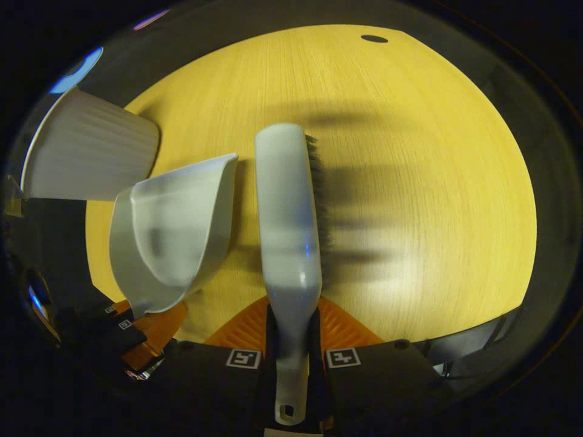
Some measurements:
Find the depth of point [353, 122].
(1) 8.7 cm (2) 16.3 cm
(2) 16.3 cm
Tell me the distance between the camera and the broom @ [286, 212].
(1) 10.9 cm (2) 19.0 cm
(1) 10.9 cm
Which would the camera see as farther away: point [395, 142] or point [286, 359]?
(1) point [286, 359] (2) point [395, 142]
(2) point [395, 142]
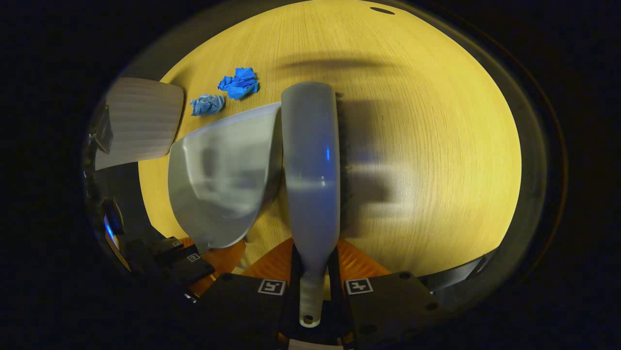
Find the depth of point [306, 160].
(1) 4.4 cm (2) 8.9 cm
(2) 8.9 cm
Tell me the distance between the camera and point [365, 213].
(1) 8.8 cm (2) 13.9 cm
(2) 13.9 cm
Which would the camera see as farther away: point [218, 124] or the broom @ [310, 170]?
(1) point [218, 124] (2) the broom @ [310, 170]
(1) point [218, 124]
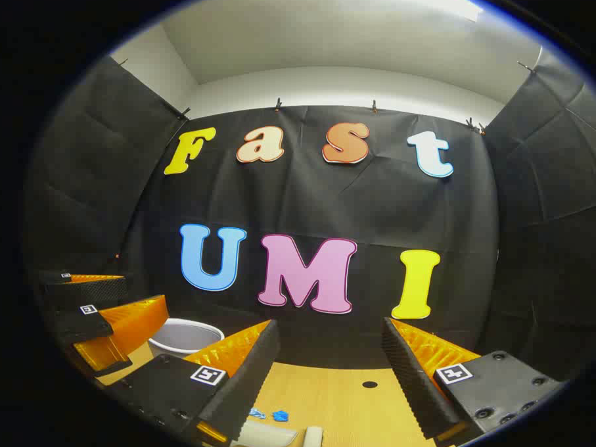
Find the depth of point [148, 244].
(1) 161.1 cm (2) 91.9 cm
(2) 91.9 cm
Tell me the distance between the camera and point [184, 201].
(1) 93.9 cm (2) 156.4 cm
(1) 93.9 cm
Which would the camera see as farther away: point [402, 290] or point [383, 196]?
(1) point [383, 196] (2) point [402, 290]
(1) point [383, 196]
